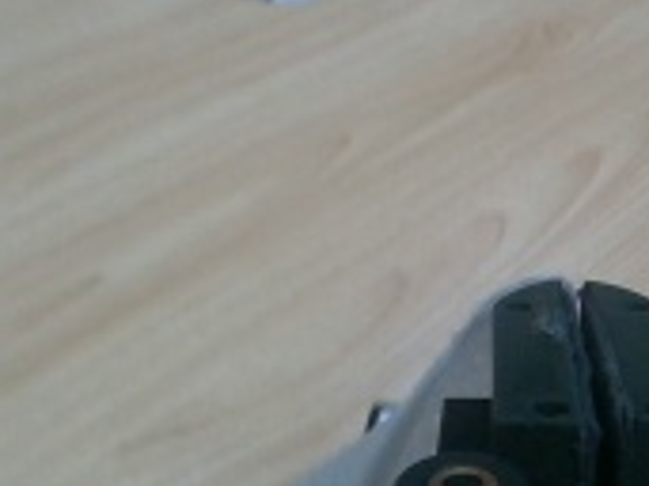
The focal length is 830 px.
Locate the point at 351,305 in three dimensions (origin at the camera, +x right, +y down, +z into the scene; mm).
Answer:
(9, 20, 263)

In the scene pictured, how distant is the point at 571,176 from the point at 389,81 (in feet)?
0.270

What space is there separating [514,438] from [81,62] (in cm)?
30.4

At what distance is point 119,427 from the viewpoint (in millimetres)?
243

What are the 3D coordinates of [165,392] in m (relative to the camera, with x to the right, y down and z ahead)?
(-0.045, 0.044, 0.249)

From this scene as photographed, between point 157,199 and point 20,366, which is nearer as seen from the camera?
point 20,366

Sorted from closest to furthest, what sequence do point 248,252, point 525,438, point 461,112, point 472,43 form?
point 525,438, point 248,252, point 461,112, point 472,43

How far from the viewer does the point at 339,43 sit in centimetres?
34.5

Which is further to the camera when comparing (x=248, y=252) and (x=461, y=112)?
(x=461, y=112)

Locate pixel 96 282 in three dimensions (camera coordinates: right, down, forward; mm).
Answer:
(-69, 13, 277)

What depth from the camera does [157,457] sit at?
9.30 inches

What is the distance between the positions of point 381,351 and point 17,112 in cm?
16.8

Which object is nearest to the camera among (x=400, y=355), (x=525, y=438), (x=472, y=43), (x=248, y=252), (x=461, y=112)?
(x=525, y=438)

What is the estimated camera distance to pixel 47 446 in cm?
24.2

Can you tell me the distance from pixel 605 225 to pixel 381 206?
7.8cm

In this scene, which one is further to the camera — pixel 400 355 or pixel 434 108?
pixel 434 108

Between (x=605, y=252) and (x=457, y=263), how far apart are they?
0.166 feet

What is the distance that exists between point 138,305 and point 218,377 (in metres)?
0.038

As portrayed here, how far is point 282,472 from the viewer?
9.00 inches

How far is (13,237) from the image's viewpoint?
29.2 centimetres

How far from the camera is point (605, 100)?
1.030 feet

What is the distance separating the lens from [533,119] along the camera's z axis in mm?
310

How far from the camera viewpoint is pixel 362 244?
278 millimetres
